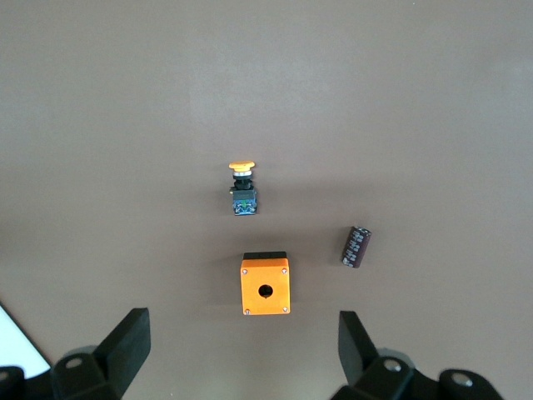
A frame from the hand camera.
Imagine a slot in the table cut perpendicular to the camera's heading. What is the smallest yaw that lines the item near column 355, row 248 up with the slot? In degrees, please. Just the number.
72
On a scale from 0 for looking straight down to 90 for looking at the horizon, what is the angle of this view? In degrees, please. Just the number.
12
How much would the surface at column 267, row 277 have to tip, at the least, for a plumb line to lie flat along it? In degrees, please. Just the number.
88
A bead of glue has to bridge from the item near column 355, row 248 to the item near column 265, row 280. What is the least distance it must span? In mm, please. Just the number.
91
